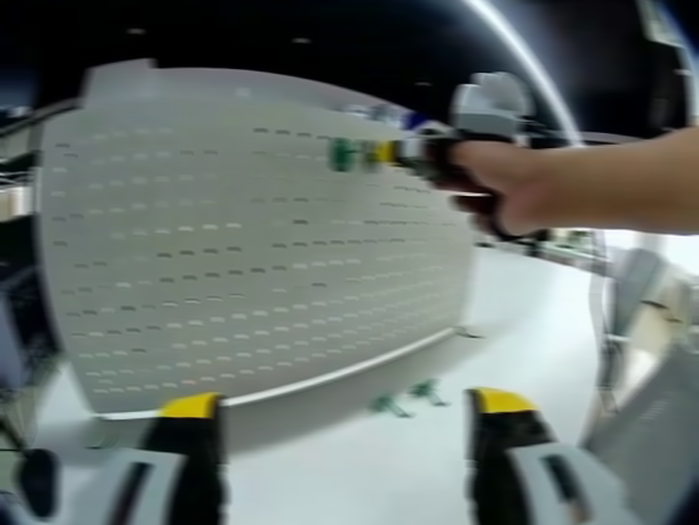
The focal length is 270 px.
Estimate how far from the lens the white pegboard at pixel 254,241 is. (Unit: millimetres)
275

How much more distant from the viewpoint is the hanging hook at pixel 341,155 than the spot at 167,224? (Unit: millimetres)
92

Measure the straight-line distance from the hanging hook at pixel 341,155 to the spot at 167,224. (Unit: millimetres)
216

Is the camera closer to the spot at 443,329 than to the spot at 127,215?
No

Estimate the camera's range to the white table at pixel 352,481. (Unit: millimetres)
198

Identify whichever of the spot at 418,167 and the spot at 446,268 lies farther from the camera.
spot at 446,268

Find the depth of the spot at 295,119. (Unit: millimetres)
268

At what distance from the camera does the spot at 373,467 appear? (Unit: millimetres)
217

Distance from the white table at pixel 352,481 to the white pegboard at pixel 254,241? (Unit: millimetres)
274

